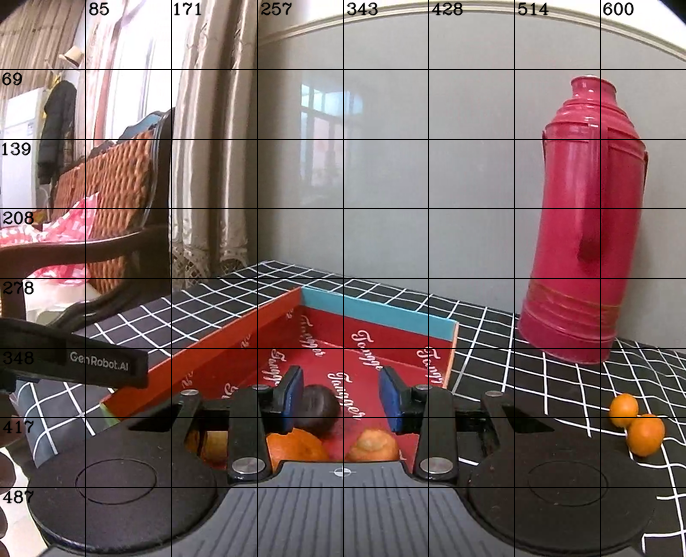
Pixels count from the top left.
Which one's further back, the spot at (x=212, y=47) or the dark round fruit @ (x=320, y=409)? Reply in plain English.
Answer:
The farther one is the spot at (x=212, y=47).
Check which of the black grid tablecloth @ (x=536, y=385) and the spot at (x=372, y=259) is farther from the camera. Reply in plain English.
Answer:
The spot at (x=372, y=259) is the farther one.
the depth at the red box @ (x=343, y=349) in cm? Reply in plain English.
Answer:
Looks like 32.8 centimeters.
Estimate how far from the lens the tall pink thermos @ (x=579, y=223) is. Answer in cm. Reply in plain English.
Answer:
26.8 centimeters, roughly.
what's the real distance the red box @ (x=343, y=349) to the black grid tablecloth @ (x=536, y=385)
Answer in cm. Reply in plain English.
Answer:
Around 20.5 centimeters.
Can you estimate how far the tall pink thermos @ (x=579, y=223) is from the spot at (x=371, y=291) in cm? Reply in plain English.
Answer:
I get 32.7 centimeters.
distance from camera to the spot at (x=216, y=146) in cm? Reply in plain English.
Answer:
It's about 57.4 centimeters away.
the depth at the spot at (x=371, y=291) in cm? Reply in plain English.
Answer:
I'd estimate 51.3 centimeters.
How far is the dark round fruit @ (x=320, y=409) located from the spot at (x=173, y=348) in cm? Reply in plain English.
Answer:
Close to 19.4 centimeters.
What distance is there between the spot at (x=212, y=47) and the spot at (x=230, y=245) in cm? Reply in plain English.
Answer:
Just about 44.2 centimeters.
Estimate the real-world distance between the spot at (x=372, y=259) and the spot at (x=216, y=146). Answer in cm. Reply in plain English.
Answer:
39.8 centimeters or so.
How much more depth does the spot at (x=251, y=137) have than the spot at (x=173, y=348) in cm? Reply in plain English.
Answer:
It's 34.8 centimeters farther away.
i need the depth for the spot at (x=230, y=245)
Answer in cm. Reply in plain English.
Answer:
About 64.2 centimeters from the camera.
